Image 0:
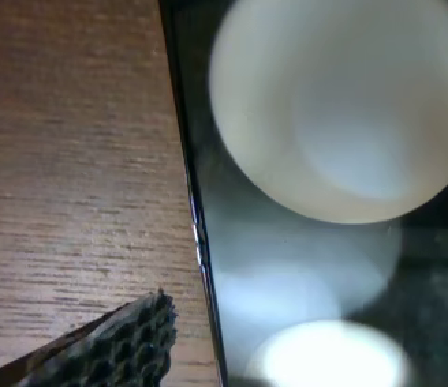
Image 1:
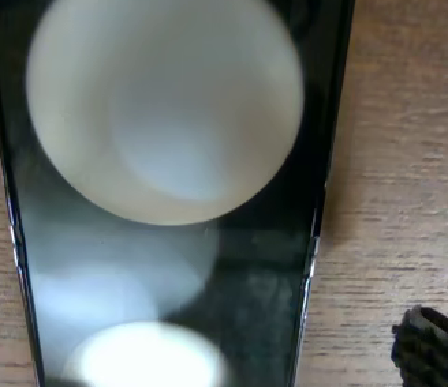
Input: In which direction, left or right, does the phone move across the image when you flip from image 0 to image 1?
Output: left
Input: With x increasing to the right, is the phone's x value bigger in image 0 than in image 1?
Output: yes
